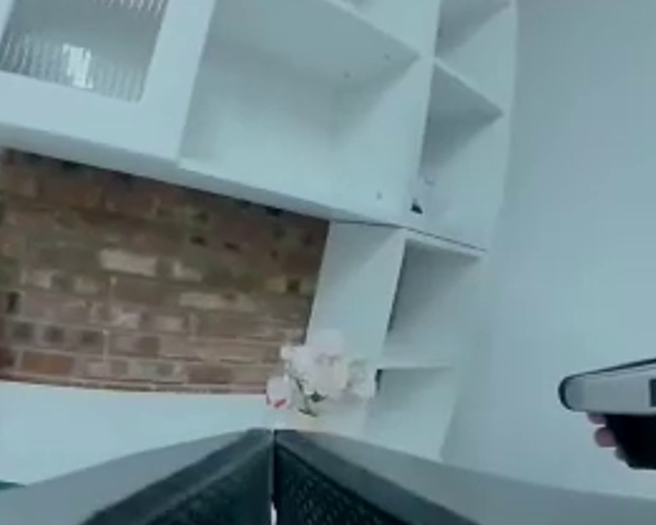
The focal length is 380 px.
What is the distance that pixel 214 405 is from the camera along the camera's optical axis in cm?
77.2

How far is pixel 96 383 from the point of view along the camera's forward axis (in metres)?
0.688

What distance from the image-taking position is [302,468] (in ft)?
0.307

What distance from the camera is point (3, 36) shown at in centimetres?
28.8

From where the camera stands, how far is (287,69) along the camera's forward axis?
744 millimetres

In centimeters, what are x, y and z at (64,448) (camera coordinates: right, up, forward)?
(-44.9, -33.5, 52.9)

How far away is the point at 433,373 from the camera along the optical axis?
0.887m

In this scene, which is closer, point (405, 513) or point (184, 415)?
point (405, 513)

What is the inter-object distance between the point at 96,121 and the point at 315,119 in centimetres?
52.0

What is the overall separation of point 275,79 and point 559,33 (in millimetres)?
959

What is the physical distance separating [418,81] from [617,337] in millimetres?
769

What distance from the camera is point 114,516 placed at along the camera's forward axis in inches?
2.27

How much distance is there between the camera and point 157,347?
29.66 inches

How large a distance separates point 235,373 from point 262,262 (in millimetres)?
276

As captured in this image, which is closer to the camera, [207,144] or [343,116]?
[207,144]

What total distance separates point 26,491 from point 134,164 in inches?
20.51

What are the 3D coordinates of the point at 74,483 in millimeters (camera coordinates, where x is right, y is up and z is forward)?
(-55, -51, 66)

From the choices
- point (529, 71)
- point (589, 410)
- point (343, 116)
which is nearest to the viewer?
point (589, 410)

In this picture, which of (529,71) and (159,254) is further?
(529,71)

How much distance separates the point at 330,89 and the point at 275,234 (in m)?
0.359

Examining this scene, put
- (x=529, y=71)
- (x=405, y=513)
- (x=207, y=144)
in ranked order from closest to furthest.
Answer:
(x=405, y=513)
(x=207, y=144)
(x=529, y=71)

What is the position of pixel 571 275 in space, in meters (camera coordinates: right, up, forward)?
(0.653, -0.037, 0.952)

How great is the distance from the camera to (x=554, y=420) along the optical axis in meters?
0.918
